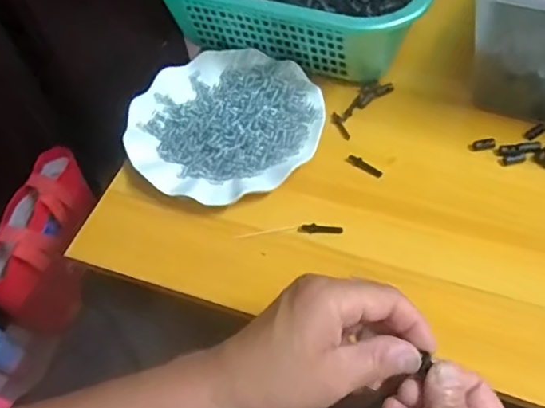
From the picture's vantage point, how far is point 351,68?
1.799 ft

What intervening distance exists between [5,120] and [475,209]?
27.87 inches

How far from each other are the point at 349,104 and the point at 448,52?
4.78 inches

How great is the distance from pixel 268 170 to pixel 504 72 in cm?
22.2

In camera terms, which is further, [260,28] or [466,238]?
[260,28]

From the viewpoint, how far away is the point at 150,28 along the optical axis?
110.2 centimetres

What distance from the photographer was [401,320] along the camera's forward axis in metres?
0.337

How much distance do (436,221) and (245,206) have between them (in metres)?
0.170

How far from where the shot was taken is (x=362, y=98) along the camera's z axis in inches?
21.93

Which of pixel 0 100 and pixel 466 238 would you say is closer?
pixel 466 238

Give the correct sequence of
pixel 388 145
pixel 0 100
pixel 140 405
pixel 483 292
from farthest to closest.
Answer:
1. pixel 0 100
2. pixel 388 145
3. pixel 483 292
4. pixel 140 405

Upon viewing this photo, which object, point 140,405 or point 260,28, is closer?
point 140,405

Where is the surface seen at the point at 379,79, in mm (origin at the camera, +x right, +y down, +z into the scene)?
(108, -126, 566)

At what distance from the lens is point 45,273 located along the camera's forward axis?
0.886m

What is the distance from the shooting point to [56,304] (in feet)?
2.992

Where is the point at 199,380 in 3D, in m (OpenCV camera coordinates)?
(-0.040, 0.099, 0.319)

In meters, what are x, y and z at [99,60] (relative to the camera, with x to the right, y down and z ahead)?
(-0.306, -0.254, 1.017)

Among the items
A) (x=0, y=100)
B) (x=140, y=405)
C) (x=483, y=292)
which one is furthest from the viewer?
(x=0, y=100)

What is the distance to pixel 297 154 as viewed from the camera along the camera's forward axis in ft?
1.663

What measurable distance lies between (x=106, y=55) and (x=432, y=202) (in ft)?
2.412

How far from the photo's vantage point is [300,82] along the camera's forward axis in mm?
549

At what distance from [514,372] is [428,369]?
6.32 inches

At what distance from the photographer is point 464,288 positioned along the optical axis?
479 mm
